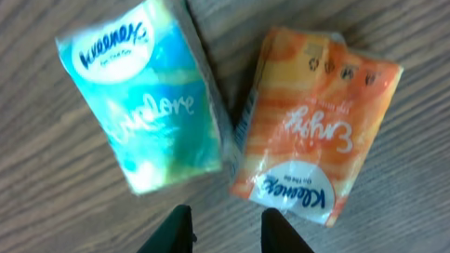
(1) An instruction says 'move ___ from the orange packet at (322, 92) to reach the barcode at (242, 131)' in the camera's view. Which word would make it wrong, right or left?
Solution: Right
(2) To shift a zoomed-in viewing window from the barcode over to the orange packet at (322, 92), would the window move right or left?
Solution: Right
